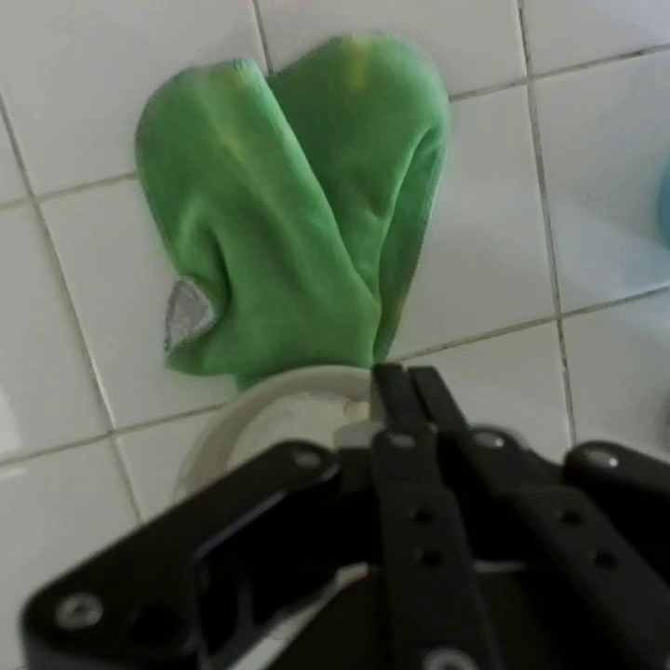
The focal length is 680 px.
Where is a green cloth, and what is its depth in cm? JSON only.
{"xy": [293, 159], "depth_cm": 26.9}
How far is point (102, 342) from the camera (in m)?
0.311
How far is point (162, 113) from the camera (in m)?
0.278
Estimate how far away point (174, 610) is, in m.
0.087
